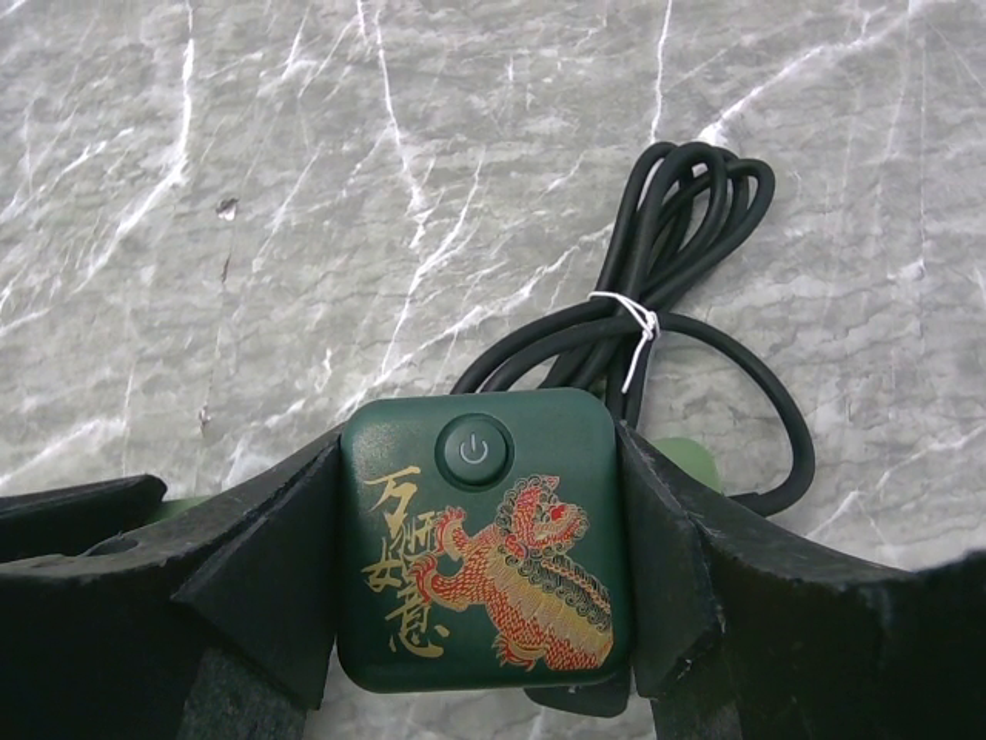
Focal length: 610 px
I need the width of the dark green dragon-print plug block seen at 484,558. I need it in centimeters. Number only.
5.3
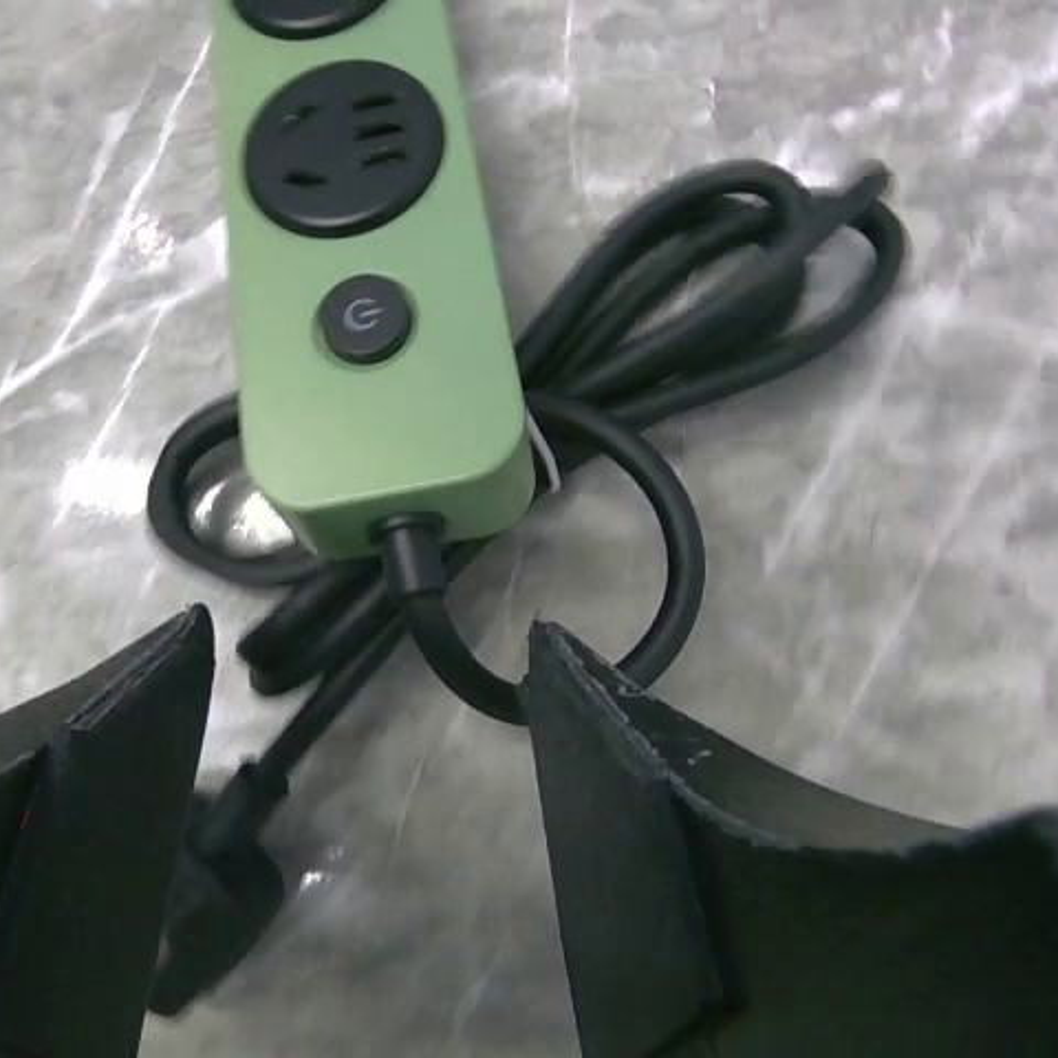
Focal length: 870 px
I need the width of the round socket seen at 344,153. I need it in centimeters. Number only.
3.7
